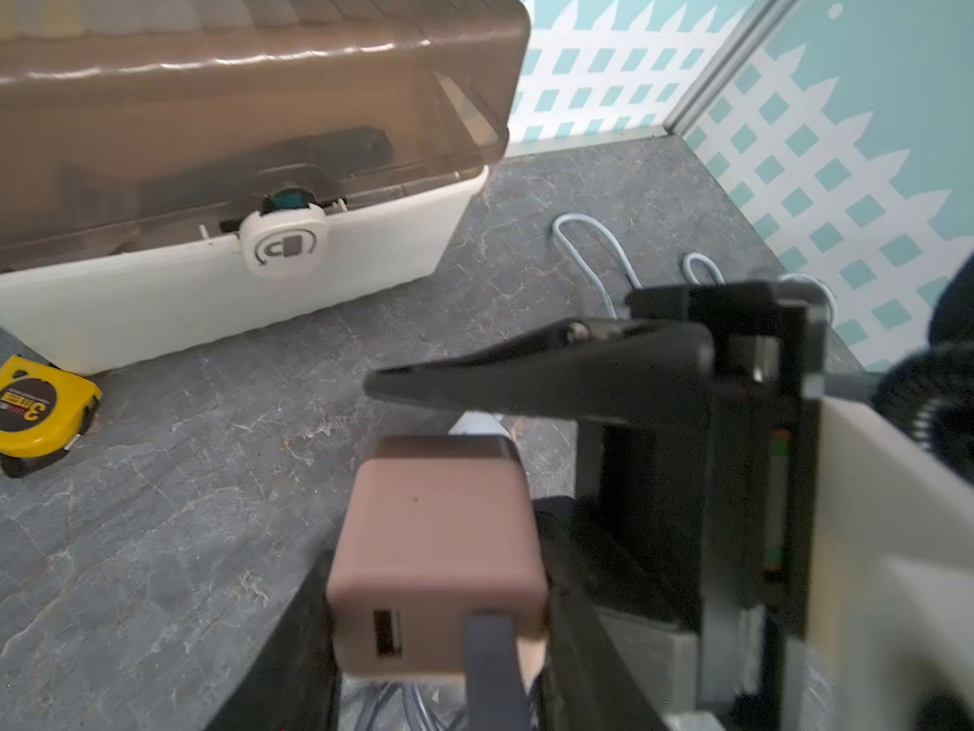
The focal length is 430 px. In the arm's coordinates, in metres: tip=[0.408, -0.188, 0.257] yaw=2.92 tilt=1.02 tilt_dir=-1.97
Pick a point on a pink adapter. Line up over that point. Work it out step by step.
Pink adapter: pixel (437, 548)
Where the gripper would land: (342, 595)
Offset right in the picture ≈ -0.005 m (measured parallel to the ground, though from here the point appears right of the landing spot)
Offset up in the picture ≈ 0.004 m
Picture right, in the arm's axes = (cos(yaw), sin(yaw)) = (cos(2.92), sin(2.92)) = (-0.976, 0.220)
Picture up, in the arm's axes = (-sin(yaw), cos(yaw)) = (-0.220, -0.976)
Move = offset right × picture right + offset up × picture up = -0.005 × (-0.976, 0.220) + 0.004 × (-0.220, -0.976) = (0.004, -0.005) m
Target = tip + move = (0.408, -0.188) + (0.004, -0.005) = (0.412, -0.193) m
Length of the move = √(0.004² + (-0.005)²) = 0.006 m
Lined up already (within 0.02 m)? 0.006 < 0.02, so yes
